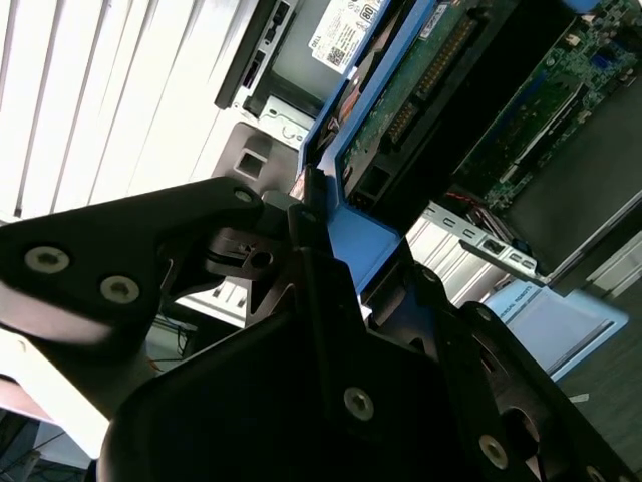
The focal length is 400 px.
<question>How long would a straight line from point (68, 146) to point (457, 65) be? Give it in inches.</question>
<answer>20 inches</answer>
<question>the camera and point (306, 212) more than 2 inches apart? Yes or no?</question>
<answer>yes</answer>
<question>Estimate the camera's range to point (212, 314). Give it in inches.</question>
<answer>24 inches</answer>
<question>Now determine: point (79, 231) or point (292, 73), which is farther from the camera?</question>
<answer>point (292, 73)</answer>
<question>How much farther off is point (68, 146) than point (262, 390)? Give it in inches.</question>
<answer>16 inches</answer>
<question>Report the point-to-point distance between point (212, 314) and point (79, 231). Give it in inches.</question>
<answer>22 inches</answer>
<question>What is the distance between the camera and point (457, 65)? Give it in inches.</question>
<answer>4 inches</answer>
